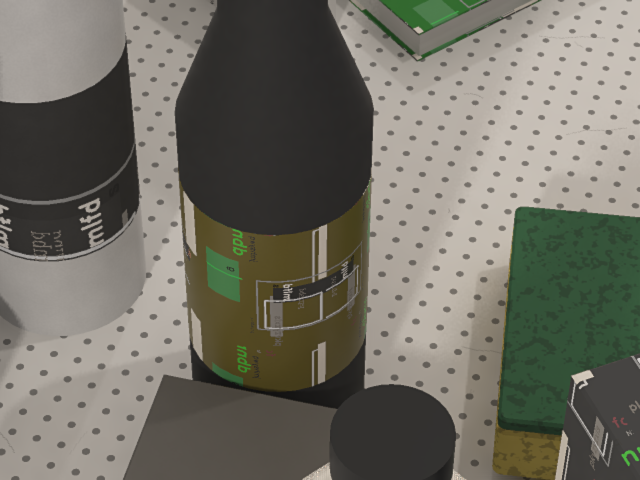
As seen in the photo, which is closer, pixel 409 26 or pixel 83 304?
pixel 83 304

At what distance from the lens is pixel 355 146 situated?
0.587m

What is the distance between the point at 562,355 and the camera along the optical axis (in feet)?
2.204

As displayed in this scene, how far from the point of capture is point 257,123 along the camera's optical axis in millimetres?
570

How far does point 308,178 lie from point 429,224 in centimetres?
18.2

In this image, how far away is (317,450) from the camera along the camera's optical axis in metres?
0.628

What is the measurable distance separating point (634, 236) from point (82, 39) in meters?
0.214

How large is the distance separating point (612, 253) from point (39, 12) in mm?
223

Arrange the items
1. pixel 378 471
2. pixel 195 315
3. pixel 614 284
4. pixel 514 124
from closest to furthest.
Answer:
pixel 378 471, pixel 195 315, pixel 614 284, pixel 514 124

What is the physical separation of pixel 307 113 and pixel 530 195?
21.5 centimetres

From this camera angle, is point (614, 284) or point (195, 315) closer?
point (195, 315)

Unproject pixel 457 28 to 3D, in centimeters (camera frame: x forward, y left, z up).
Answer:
(82.4, -5.7, 8.8)

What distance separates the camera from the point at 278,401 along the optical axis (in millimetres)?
641

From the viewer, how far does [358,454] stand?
0.468 metres

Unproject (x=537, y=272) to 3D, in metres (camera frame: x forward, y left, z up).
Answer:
(0.697, -0.076, -0.011)

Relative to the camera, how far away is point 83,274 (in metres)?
0.697

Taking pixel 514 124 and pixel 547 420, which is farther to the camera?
pixel 514 124

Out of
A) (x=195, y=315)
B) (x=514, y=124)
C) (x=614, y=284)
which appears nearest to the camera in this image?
(x=195, y=315)

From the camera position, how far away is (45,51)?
0.619 meters

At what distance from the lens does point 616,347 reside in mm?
674

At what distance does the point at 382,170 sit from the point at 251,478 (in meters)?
0.191

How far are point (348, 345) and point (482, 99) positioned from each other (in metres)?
0.187

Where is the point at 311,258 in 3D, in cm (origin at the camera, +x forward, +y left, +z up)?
(60.6, 0.3, -0.6)
